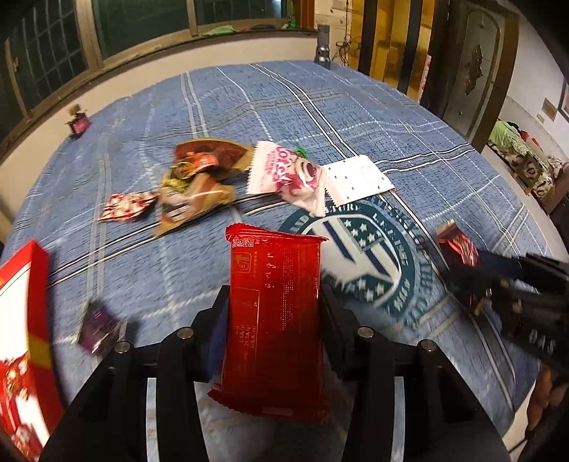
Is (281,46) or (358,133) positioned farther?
(281,46)

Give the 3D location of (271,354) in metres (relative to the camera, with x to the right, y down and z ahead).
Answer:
(-0.006, 0.058, 0.093)

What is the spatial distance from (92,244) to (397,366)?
0.263 m

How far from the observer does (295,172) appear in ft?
0.576

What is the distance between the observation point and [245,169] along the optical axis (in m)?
0.178

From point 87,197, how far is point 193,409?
0.300 metres

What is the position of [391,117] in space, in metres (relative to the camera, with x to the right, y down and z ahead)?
(0.175, -0.183, 0.295)

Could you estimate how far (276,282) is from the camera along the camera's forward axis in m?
0.110

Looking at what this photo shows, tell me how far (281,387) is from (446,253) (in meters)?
0.150

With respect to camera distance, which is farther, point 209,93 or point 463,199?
point 209,93

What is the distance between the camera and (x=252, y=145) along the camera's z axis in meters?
0.247

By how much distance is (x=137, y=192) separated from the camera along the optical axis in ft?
0.639

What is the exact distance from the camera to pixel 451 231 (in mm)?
143

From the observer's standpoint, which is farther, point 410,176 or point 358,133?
point 358,133

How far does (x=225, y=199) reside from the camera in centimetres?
16.3

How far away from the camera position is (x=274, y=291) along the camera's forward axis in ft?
0.352

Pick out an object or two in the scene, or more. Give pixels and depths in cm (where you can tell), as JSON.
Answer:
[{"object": "grey cylinder", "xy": [323, 45]}, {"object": "red packet", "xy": [274, 314], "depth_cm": 10.2}, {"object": "blue checked cloth", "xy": [357, 117], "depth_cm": 27.2}]

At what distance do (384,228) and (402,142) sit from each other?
0.163 m
